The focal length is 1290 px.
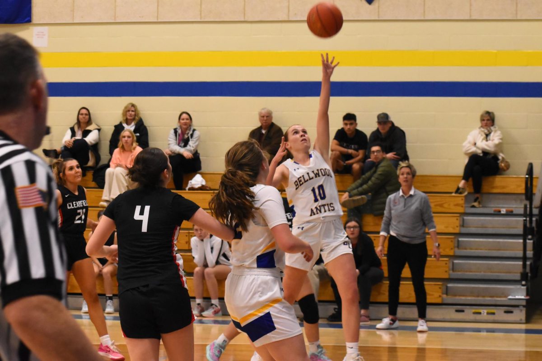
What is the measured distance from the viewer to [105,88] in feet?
79.4

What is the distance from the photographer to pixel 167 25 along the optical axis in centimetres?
2381

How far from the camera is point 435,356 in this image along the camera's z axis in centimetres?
1276

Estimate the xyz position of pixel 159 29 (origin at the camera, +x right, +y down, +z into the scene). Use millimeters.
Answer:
(-2074, -2812, 23859)

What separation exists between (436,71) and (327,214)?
1213 centimetres

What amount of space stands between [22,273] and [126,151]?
19.3m

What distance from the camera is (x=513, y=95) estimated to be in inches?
876

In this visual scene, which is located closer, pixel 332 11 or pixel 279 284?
pixel 279 284

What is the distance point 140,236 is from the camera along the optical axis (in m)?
7.15

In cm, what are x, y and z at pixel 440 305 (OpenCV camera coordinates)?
(232, 172, 1761)

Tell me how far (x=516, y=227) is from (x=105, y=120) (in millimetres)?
8350

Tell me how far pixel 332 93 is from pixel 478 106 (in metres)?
2.58

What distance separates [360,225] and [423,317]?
1949 mm

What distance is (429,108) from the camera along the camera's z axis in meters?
22.5

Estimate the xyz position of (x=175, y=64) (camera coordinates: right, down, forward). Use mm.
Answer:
(-1771, -2148, 23844)

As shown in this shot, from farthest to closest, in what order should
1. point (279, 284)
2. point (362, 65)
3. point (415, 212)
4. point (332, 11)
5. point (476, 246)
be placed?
1. point (362, 65)
2. point (476, 246)
3. point (415, 212)
4. point (332, 11)
5. point (279, 284)

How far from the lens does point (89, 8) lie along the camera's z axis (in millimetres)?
24094

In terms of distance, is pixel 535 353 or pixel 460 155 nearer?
pixel 535 353

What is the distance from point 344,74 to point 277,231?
16102 millimetres

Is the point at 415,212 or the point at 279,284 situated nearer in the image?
the point at 279,284

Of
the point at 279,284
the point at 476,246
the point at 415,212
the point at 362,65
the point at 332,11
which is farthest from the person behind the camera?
the point at 362,65

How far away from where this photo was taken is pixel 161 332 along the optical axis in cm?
698

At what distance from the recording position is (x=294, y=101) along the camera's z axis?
912 inches
